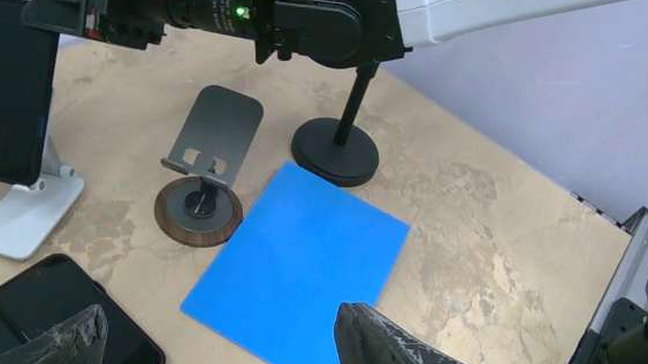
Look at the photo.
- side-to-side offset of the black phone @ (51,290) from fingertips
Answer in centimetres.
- 17.1 cm left
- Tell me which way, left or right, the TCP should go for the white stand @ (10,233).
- left
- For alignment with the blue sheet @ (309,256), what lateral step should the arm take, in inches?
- 2.4 in right
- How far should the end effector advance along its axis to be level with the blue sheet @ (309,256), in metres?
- about 0.246 m
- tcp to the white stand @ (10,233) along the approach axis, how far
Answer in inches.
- about 9.0 in
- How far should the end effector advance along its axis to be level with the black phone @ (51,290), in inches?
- about 6.7 in
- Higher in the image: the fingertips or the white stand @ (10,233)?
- the white stand @ (10,233)
